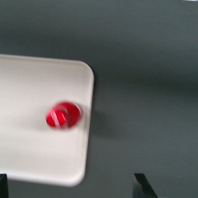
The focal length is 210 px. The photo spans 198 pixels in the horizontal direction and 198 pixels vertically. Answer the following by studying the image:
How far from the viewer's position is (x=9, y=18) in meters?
0.461

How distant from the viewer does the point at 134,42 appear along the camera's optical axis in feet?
1.544

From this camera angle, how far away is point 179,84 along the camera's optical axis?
1.545 feet

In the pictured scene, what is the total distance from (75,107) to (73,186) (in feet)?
0.617

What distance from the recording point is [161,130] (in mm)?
465

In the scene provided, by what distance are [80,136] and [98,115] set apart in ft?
0.200

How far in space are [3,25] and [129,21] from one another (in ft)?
0.912

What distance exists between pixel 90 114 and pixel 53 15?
0.762 feet

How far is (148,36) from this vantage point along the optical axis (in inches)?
18.59

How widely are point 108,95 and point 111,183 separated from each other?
0.621 feet

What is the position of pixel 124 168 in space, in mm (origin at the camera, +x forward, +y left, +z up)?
(458, -55, -151)

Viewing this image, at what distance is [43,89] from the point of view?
18.01 inches

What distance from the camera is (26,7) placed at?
0.464 meters

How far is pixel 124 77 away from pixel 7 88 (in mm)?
259

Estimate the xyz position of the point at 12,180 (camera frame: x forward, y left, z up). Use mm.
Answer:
(447, 189, -180)

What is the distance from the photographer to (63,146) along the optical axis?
0.454 metres

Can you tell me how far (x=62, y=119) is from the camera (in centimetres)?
34.4

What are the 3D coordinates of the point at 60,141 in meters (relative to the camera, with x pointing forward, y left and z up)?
(0.454, 0.084, -0.091)
